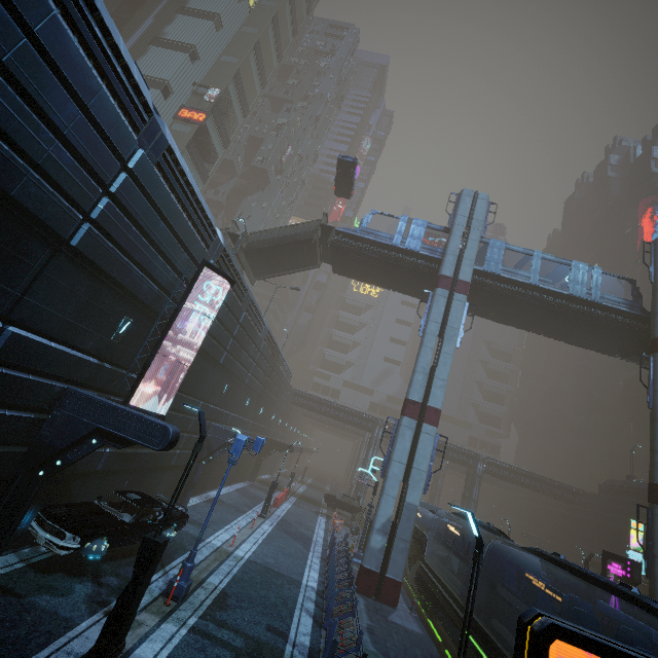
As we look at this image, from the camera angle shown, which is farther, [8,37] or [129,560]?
[129,560]

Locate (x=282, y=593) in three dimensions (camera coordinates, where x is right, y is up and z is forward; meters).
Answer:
(-1.92, -10.88, 13.52)

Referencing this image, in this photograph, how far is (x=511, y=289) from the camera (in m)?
23.8

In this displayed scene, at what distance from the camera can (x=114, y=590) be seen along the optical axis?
9.84 metres

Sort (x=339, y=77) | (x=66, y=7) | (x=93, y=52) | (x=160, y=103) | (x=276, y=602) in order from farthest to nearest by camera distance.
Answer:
1. (x=339, y=77)
2. (x=160, y=103)
3. (x=276, y=602)
4. (x=93, y=52)
5. (x=66, y=7)

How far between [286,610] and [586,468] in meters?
70.8

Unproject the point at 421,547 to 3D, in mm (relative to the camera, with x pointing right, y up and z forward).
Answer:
(5515, -13094, 19719)

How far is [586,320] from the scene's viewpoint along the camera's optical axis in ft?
77.1

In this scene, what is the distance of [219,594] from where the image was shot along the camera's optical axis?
11719 millimetres

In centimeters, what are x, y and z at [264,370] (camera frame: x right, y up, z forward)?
(-572, -370, 2927)

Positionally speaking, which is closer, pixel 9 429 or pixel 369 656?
pixel 9 429

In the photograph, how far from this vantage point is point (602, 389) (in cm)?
6144

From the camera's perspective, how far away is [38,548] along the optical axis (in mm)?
10492

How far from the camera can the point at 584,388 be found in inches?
2559

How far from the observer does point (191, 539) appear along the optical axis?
15523mm

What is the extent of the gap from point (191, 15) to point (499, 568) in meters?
56.7

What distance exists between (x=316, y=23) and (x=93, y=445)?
91930 millimetres

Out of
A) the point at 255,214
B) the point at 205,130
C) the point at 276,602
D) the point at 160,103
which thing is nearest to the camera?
the point at 276,602

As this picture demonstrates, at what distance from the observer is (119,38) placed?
898 cm

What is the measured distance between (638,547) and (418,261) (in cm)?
3557

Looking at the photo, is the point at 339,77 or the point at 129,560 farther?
the point at 339,77

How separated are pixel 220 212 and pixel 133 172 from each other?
1939 inches

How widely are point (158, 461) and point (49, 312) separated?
1032cm
